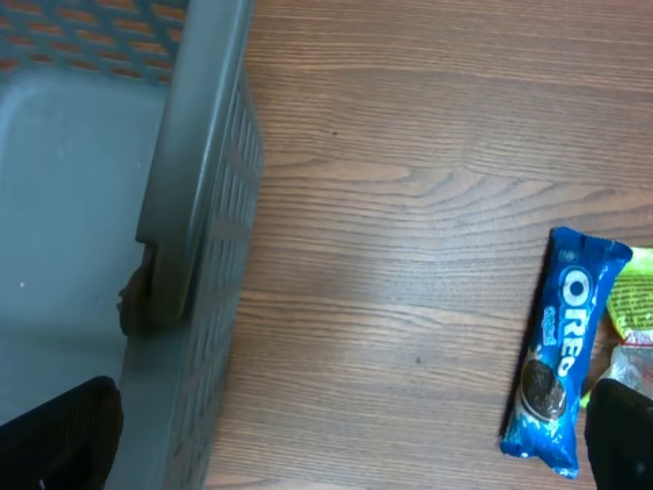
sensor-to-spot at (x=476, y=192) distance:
38.8 cm
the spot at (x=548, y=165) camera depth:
38.7 cm
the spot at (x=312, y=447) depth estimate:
38.8 cm
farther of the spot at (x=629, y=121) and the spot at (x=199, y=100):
the spot at (x=629, y=121)
